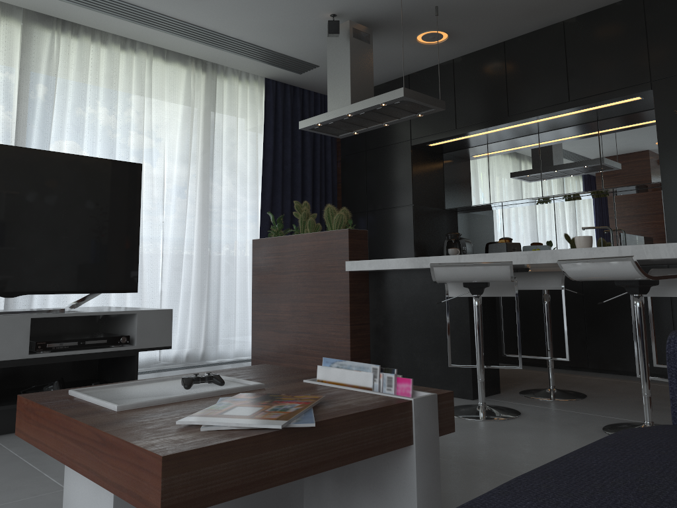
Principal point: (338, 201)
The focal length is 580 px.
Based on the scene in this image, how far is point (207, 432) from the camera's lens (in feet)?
3.60

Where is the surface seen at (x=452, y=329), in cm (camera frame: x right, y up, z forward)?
(63, -71, 323)

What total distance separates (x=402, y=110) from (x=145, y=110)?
211 cm

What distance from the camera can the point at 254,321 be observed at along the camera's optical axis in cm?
428

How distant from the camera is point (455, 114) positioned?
5.01 m

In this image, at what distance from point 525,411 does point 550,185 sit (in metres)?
2.47

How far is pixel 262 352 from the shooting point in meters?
4.18

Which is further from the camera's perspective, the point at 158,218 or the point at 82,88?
the point at 158,218

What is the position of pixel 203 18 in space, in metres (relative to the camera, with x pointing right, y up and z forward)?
(-0.98, 1.34, 4.25)

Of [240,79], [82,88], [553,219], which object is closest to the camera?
[82,88]

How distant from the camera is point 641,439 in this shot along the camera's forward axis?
3.68 ft

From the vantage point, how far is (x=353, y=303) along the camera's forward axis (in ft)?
11.8

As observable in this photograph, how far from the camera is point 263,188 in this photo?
5.35m

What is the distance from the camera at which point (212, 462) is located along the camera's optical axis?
101cm

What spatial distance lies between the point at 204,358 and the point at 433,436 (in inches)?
147

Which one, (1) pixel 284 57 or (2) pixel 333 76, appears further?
(1) pixel 284 57

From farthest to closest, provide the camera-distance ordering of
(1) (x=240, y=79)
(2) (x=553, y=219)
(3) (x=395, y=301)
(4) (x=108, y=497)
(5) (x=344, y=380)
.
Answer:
(1) (x=240, y=79), (2) (x=553, y=219), (3) (x=395, y=301), (5) (x=344, y=380), (4) (x=108, y=497)

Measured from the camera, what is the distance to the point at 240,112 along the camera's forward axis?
5378 mm

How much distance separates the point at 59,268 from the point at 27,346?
44cm

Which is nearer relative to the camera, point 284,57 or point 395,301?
point 395,301

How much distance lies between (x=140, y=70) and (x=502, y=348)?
3.43 meters

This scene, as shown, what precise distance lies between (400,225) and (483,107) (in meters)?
1.29

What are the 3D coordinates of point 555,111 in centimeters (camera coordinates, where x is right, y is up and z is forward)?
(161, 67, 434)
